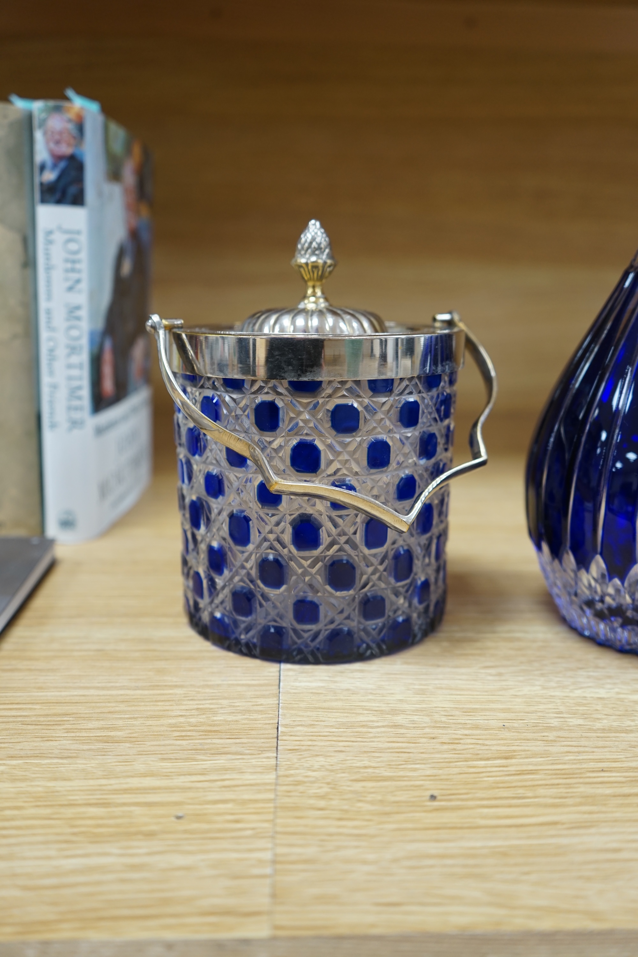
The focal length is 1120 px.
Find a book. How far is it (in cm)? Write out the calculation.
Location: (92, 316)
Endpoints: (88, 101), (96, 534)
Size in pixels = √((96 - 88)² + (534 - 101)²) = 433 px
Real size ≈ 24.9 cm
Distance = focal length · real size / size in pixels = 1120 · 24.9 / 433 = 64.4 cm
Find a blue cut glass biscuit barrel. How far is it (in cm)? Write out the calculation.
Location: (314, 473)
Endpoints: (314, 220), (314, 660)
Size in pixels = 660 - 220 = 440 px
Real size ≈ 18.8 cm
Distance = focal length · real size / size in pixels = 1120 · 18.8 / 440 = 47.9 cm
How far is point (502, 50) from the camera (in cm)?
80.7
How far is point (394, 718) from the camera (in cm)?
44.6
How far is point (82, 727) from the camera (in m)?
0.440
